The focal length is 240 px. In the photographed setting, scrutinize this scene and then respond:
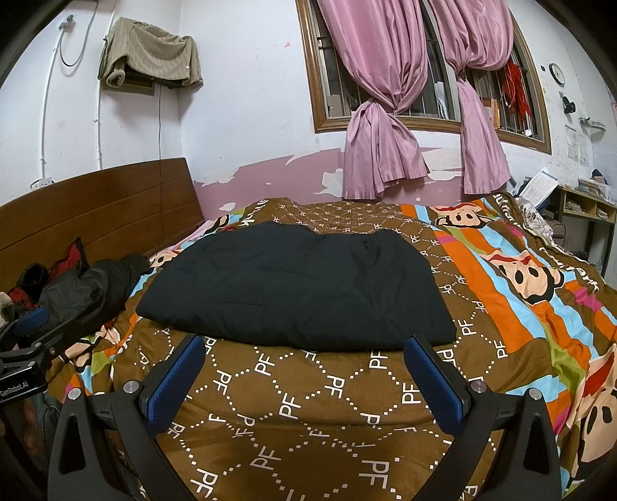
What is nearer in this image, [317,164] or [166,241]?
[166,241]

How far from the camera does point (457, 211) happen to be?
3.321ft

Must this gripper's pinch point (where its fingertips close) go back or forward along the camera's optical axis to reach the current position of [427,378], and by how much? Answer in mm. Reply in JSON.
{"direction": "back", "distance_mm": 50}

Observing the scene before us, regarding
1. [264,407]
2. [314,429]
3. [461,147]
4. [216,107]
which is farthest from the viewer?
[216,107]

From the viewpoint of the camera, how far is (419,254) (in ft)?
1.307

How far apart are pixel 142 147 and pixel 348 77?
1.262 metres

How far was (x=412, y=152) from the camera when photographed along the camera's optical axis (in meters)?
1.093

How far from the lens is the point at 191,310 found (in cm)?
34.1

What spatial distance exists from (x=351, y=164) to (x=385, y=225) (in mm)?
638

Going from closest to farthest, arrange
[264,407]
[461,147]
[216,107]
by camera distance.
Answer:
1. [264,407]
2. [461,147]
3. [216,107]

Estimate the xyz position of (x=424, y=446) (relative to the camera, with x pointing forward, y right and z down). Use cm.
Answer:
(17.8, 13.1, 19.5)

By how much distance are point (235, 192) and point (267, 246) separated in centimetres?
118.0

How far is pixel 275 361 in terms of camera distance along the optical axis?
12.90 inches

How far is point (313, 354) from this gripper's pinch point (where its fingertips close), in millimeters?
225

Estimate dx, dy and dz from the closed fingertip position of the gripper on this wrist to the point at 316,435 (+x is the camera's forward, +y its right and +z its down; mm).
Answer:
(101, 12, 164)

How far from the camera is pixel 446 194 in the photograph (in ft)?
3.931

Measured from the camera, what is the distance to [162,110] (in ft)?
3.469

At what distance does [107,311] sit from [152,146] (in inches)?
42.66

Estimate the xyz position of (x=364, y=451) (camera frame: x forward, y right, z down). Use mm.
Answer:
(188, 62, 194)

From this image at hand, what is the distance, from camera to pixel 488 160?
3.173 feet

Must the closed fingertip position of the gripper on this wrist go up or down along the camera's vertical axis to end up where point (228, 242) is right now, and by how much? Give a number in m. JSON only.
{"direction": "up", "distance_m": 0.086}

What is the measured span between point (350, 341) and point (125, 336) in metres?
0.568

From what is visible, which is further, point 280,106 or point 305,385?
point 280,106

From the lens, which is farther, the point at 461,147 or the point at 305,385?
the point at 461,147

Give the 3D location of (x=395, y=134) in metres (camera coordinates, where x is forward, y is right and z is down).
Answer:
(1.093, 0.503, -0.739)

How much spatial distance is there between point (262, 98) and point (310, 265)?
1.304 metres

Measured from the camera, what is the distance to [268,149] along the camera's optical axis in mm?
1291
